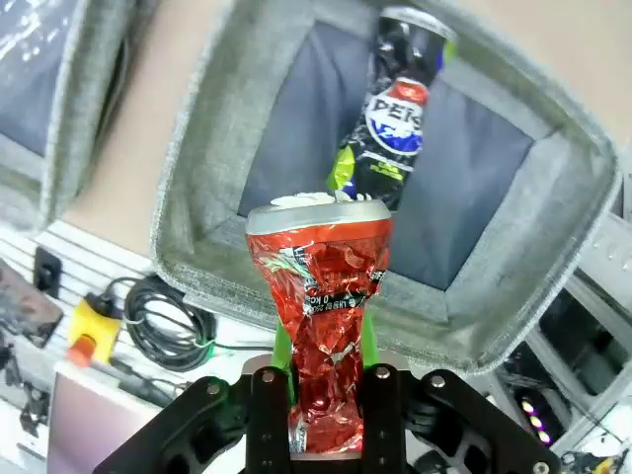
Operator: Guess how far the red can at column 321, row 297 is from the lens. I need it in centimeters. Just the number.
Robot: 10.8
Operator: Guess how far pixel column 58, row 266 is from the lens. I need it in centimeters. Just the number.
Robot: 45.5
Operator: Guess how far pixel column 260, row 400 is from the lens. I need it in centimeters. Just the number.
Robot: 9.2
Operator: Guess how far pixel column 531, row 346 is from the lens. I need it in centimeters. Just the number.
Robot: 122.4
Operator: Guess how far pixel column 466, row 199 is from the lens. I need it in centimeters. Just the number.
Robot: 28.0
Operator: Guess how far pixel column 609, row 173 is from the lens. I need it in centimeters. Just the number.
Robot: 19.8
